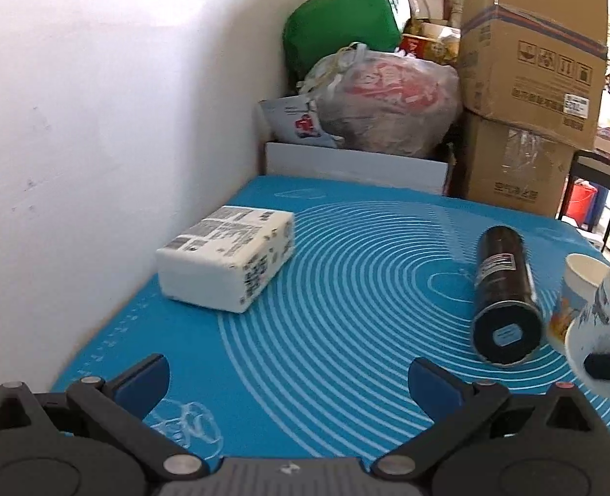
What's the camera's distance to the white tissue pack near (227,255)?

29.9 cm

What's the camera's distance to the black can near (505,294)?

26.0 cm

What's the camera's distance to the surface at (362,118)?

70.4 cm

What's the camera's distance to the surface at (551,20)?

45.6 cm

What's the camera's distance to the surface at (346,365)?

27.0 cm

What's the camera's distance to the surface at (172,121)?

37.5 cm

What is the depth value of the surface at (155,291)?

34.2 cm

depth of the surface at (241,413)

22.3 cm

